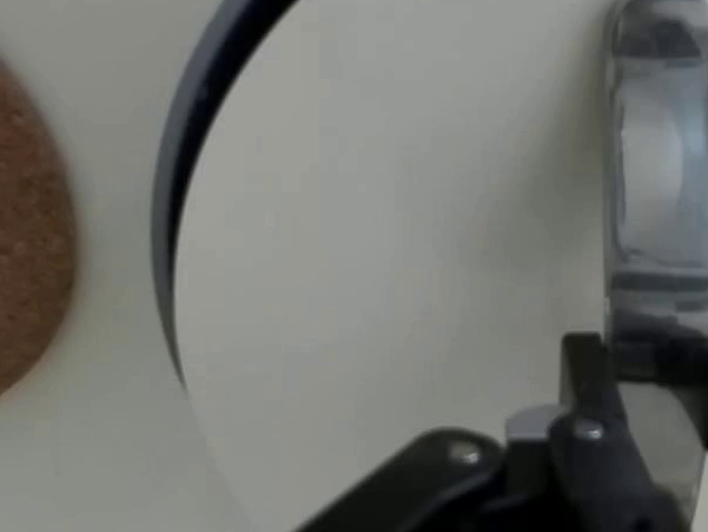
straight-line distance the spot at pixel (696,383) to the off-centre white lid located at (395,166): 7.7 centimeters
the spot at pixel (388,433) ↔ the spot at pixel (70,115) distance: 17.8 centimeters
camera depth of the spot at pixel (388,433): 21.0 centimeters
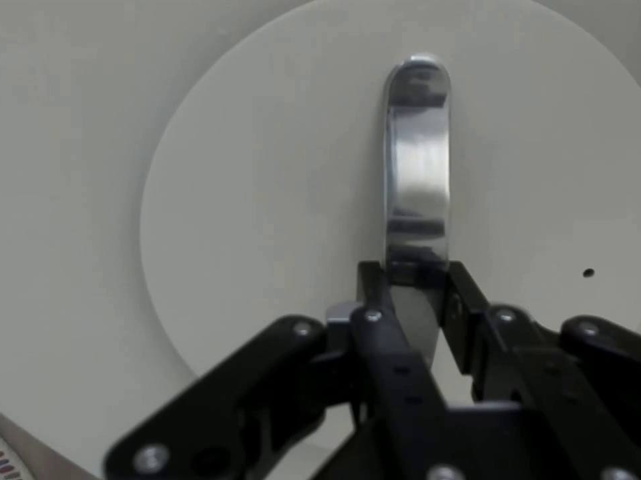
straight-line distance the spot at pixel (132,380) to the white lid located at (264,200): 12.2 centimeters
the spot at pixel (256,327) ↔ the spot at pixel (478,378) distance: 11.4 centimeters
camera depth of the spot at pixel (25,209): 20.1 centimeters
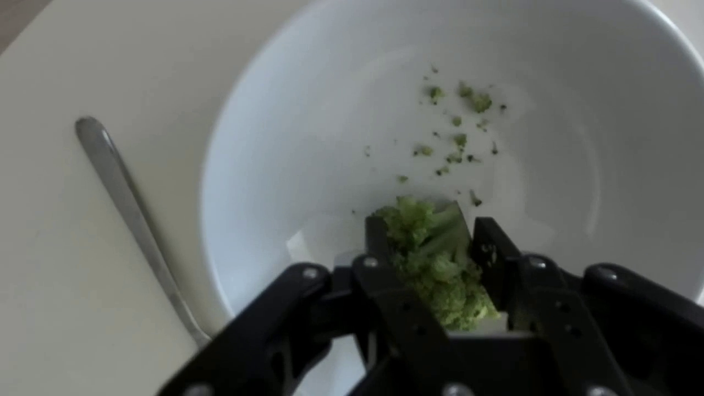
straight-line distance the spot at pixel (254,16) to the white bowl located at (340,138): 6.2 centimeters
the green broccoli located at (440,275) ↔ the spot at pixel (333,249) distance: 5.6 centimeters
camera depth of the spot at pixel (468,183): 18.4 centimeters
